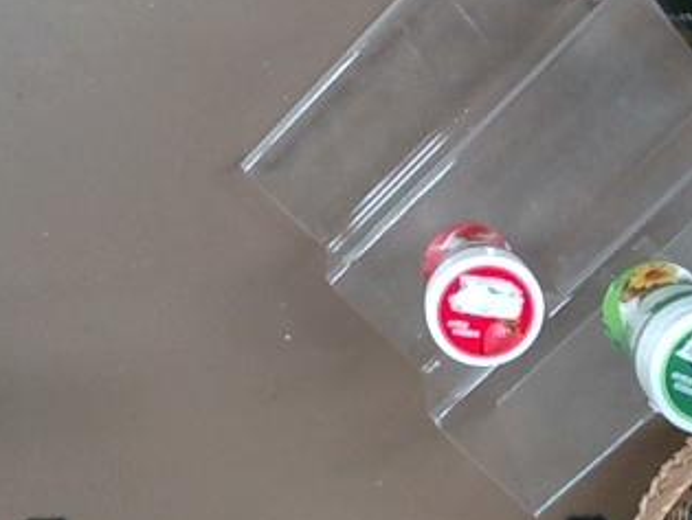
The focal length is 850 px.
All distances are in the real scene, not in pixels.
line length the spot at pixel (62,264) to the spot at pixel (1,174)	2.8 in.
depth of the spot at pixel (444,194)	18.4 in.
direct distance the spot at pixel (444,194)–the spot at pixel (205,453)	10.6 in.
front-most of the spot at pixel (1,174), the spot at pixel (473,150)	The spot at pixel (473,150).
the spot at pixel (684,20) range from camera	16.0 in.
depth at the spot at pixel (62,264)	22.6 in.
